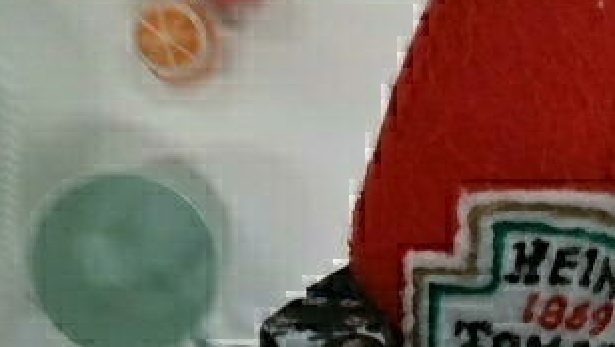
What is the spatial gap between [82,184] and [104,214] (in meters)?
0.028

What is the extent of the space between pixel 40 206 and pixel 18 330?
0.310 ft

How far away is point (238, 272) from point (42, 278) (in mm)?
147

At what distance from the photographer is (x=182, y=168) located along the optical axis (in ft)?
1.591

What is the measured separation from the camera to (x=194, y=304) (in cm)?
47.0

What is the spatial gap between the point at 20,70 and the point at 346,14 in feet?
0.850

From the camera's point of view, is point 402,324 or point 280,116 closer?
point 402,324

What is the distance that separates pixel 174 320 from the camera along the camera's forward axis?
0.470 metres

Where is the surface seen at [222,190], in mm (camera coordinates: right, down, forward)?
(-65, 13, 481)

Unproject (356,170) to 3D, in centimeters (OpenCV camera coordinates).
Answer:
(3.7, -0.2, 46.7)

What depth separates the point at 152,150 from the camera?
1.602 feet

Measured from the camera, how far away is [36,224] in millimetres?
484

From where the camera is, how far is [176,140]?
487mm

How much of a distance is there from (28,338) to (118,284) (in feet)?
0.259

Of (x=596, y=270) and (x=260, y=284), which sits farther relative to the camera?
(x=260, y=284)

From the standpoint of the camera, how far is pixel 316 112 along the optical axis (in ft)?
1.565

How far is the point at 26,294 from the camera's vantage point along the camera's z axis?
0.486 m

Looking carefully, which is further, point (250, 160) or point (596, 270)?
point (250, 160)

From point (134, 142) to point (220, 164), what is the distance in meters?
0.069

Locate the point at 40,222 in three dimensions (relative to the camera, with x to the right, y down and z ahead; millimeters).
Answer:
(-201, 37, 484)

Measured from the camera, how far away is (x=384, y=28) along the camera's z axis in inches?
18.67
